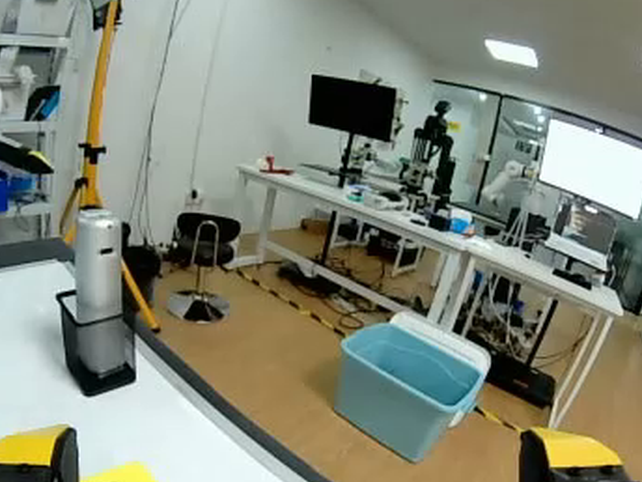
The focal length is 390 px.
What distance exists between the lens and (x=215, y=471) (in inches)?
12.40

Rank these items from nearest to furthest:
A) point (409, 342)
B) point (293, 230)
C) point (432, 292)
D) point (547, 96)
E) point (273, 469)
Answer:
point (273, 469) < point (409, 342) < point (432, 292) < point (293, 230) < point (547, 96)

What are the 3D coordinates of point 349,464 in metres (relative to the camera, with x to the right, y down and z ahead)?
(0.116, 0.818, 1.284)

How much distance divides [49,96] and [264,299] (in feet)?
5.72

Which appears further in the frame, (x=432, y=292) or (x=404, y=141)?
(x=404, y=141)

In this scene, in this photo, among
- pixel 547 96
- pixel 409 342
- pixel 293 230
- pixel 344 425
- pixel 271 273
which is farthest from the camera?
pixel 547 96

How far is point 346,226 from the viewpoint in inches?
161.27

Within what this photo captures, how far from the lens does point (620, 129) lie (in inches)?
159.46

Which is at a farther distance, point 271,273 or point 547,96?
point 547,96

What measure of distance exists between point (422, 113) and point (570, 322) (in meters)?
3.66

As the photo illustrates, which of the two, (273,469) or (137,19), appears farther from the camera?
(137,19)

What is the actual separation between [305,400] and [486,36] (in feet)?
13.84

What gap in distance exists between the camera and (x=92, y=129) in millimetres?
1678

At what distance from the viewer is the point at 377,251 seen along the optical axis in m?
4.07

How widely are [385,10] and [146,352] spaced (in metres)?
4.57

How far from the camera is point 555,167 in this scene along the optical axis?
5.831 ft

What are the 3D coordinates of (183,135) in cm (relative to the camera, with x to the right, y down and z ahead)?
(-100.9, -79.7, 273.5)

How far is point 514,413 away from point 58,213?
9.396ft

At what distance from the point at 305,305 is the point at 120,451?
2.21 metres

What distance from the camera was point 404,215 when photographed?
2059 millimetres

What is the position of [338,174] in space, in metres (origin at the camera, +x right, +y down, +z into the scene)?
(0.132, -0.487, 2.864)

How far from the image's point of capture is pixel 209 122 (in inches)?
113.78

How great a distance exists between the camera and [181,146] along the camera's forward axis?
2748 millimetres
